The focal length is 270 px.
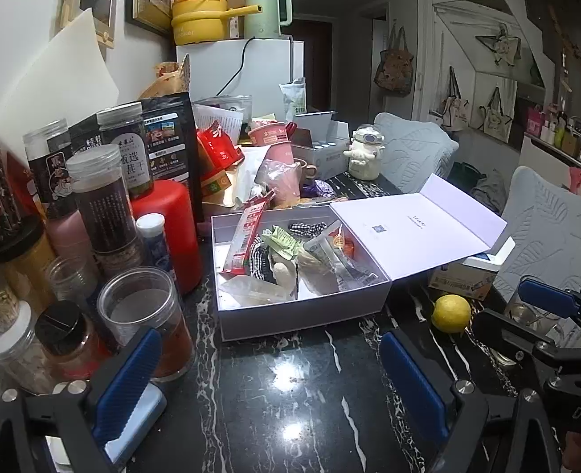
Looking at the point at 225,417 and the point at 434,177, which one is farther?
the point at 434,177

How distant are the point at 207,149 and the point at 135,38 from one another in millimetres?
598

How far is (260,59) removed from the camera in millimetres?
924

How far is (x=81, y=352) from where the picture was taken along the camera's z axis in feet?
0.626

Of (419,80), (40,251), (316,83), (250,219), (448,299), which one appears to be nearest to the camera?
(40,251)

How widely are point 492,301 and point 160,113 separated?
64.5 cm

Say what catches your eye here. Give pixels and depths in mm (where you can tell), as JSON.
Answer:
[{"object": "red packet", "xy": [245, 234], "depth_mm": 425}, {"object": "red canister", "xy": [169, 234]}, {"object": "lemon", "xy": [451, 313], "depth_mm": 312}, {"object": "open lilac box", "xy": [296, 321], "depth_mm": 330}, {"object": "checked soft toy", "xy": [259, 261], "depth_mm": 381}, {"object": "green packet", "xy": [281, 241], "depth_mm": 395}]

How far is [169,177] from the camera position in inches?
15.81

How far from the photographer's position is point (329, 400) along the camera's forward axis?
260 millimetres

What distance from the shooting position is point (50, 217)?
230 millimetres

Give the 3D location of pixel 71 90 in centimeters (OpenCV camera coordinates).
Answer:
(-36.9, -26.3, 30.8)

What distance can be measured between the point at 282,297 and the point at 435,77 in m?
2.175

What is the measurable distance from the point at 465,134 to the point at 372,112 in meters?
1.235

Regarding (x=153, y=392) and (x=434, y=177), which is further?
(x=434, y=177)

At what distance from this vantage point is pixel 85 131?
28.6 centimetres

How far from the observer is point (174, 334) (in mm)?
241

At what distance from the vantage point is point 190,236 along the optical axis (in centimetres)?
36.2

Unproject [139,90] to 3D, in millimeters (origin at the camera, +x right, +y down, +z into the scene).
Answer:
(-472, -481, 693)
